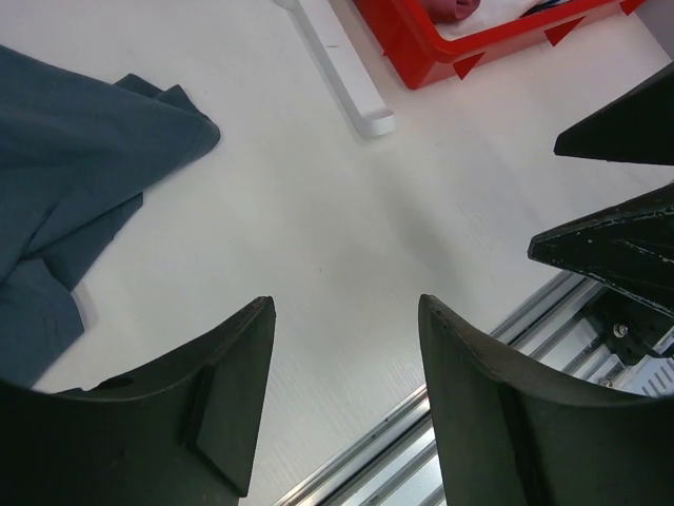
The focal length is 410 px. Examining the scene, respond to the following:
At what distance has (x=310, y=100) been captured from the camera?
1.257ft

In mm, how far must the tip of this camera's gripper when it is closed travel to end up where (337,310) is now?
193

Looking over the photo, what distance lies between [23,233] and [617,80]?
63.0 cm

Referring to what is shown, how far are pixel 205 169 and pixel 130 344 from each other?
14.9 cm

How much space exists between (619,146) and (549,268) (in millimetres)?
191

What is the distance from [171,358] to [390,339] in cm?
27.0

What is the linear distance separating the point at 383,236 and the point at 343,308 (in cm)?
7.5

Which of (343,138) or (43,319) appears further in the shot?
(343,138)

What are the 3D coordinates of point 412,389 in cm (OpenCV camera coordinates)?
(5.8, 11.2, 33.8)

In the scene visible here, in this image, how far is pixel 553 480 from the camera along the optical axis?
0.190ft

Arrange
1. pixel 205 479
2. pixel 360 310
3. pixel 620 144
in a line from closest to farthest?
pixel 205 479 < pixel 620 144 < pixel 360 310

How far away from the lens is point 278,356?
12.55 inches

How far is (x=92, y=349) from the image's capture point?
0.945 ft

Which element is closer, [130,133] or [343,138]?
[130,133]

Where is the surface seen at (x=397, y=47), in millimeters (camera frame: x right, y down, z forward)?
(53, -197, 392)

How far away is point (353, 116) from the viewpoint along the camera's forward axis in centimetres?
38.2

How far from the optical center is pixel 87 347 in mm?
288

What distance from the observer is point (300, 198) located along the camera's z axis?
357 mm

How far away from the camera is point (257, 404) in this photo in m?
0.124

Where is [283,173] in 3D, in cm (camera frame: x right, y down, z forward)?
(-5.1, -7.0, 35.8)

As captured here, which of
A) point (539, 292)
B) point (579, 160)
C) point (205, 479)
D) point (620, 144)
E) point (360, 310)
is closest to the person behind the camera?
point (205, 479)

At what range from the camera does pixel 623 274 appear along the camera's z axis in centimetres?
17.5

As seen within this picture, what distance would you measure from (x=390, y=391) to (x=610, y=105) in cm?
24.7

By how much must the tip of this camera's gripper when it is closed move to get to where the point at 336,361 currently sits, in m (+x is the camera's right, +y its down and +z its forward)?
(-0.006, 0.067, 0.180)

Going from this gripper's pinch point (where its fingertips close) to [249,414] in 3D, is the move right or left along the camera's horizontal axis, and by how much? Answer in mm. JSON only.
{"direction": "left", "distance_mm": 27}

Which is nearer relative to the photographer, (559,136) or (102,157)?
(559,136)

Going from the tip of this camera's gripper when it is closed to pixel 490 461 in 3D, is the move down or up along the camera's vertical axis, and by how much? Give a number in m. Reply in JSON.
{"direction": "down", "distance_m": 0.019}
